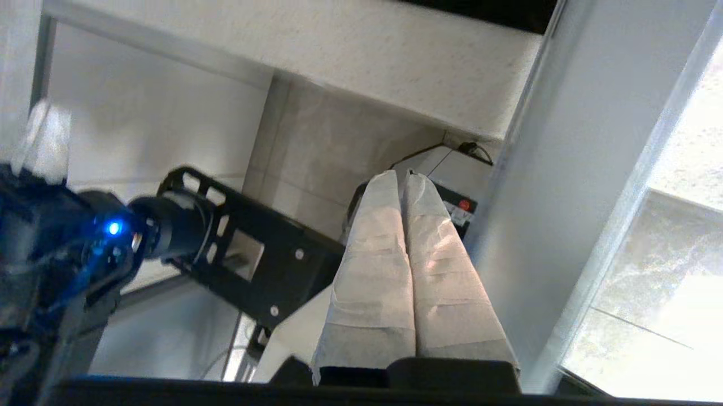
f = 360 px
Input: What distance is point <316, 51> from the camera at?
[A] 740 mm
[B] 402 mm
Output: [B]
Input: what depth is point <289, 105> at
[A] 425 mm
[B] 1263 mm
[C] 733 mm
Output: [B]
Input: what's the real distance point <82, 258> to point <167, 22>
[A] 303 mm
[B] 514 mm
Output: [A]
